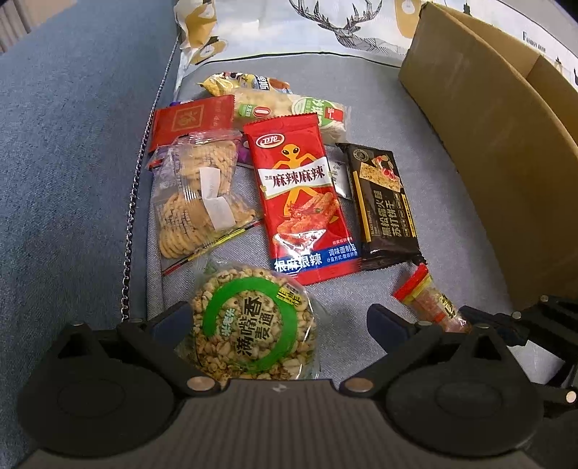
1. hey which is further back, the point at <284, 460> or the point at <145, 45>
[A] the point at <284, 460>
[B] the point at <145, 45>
B
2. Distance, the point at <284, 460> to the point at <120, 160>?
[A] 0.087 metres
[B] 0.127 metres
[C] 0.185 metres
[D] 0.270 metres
C
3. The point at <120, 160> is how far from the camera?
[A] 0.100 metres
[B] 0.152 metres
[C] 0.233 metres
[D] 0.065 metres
B
